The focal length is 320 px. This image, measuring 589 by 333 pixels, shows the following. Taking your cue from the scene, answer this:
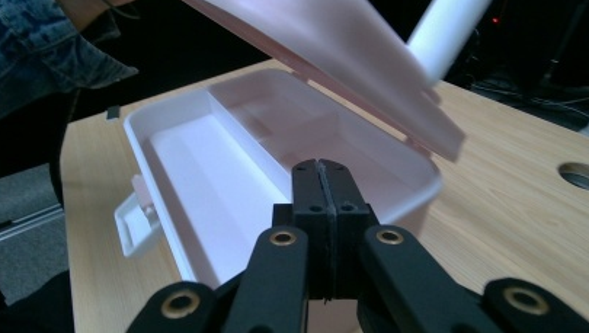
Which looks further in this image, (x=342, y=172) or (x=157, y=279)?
(x=157, y=279)

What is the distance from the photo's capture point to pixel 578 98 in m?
1.654

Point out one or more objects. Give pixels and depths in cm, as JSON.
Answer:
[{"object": "open box", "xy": [224, 169], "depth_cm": 24.7}]

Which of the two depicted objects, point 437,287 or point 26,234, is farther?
point 26,234

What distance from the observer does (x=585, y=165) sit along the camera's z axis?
0.372m

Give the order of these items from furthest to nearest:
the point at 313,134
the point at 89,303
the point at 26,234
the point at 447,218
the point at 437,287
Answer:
1. the point at 26,234
2. the point at 447,218
3. the point at 89,303
4. the point at 313,134
5. the point at 437,287

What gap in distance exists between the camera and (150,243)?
0.194 m

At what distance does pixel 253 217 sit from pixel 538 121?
17.70 inches

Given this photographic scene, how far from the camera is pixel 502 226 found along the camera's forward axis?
0.313 metres

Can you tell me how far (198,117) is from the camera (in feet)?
0.985

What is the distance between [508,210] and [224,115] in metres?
0.300

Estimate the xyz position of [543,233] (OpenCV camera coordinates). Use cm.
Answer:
(23.8, 6.4, 30.4)

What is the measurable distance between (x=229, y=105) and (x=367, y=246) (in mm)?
267

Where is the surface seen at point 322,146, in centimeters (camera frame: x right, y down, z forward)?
(2.2, -1.7, 25.7)

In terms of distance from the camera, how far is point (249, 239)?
0.195 m

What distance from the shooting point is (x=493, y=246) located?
29.6cm

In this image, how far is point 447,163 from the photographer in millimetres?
389

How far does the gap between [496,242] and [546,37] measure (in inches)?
70.41
